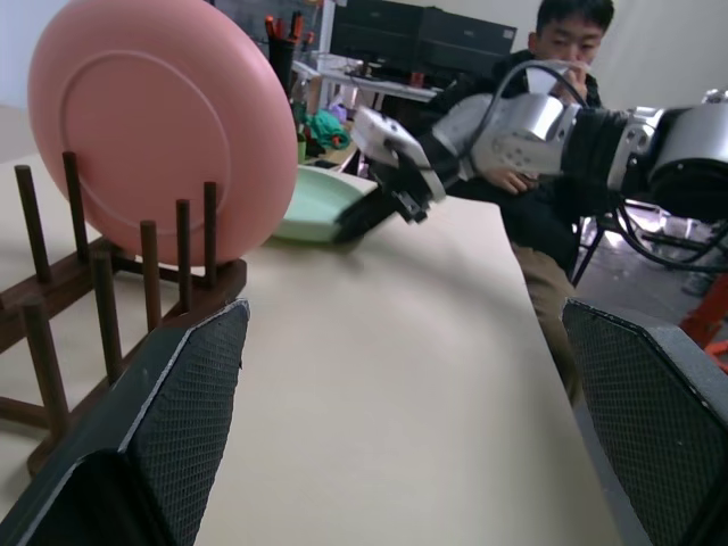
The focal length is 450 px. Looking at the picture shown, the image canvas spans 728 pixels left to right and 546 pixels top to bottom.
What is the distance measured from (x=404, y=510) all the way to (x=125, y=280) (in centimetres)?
26.4

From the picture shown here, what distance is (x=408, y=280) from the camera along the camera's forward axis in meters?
0.43

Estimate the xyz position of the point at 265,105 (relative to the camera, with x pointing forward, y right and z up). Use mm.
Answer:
(280, -61, 108)

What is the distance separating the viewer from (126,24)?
25.5cm

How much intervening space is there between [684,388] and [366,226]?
0.41 meters

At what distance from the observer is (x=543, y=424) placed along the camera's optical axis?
28.9 centimetres

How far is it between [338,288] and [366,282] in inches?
1.23

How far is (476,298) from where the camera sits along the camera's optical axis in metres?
0.42

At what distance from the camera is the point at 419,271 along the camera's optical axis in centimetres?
45.1

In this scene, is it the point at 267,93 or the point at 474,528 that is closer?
the point at 474,528

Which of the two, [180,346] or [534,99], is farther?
[534,99]

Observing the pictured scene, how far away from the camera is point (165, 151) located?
0.949ft

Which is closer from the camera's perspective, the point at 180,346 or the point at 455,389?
the point at 180,346

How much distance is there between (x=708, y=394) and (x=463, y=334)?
12.09 inches

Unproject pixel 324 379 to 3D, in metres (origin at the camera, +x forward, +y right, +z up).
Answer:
(0.293, -0.025, -0.066)

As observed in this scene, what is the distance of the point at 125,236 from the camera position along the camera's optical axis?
32.4 cm

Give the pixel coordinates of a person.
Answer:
(547, 215)

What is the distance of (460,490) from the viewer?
234mm
